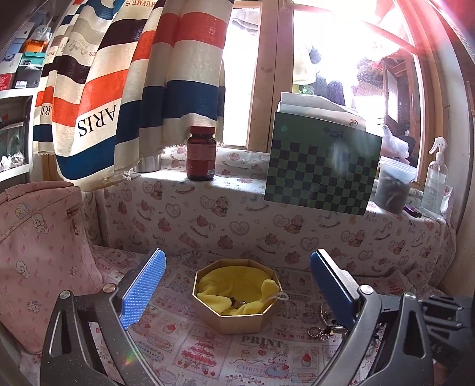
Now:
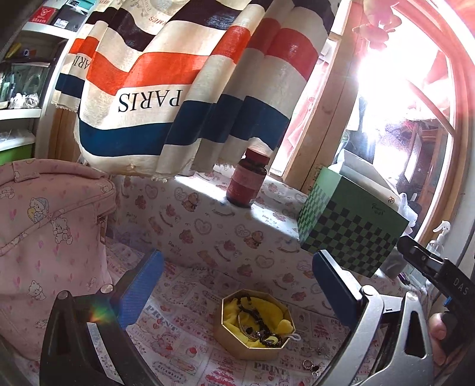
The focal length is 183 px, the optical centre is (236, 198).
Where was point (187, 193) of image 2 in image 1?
[152, 184]
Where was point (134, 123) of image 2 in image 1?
[96, 141]
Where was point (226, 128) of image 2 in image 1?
[155, 112]
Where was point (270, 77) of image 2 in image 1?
[181, 58]
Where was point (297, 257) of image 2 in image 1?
[269, 213]
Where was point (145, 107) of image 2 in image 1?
[100, 125]
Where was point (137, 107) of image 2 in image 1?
[94, 127]
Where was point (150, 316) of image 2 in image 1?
hidden
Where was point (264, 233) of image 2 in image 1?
[227, 197]
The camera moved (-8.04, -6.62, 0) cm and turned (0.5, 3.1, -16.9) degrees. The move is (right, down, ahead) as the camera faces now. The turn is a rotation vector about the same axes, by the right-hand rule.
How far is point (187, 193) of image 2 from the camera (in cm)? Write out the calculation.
Match in image 1: (152, 184)
Lens distortion: too large to triangulate
Estimated depth ≈ 32.8 cm
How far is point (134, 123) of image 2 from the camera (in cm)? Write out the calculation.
Match in image 1: (96, 141)
Lens distortion: too large to triangulate
Estimated depth ≈ 28.3 cm
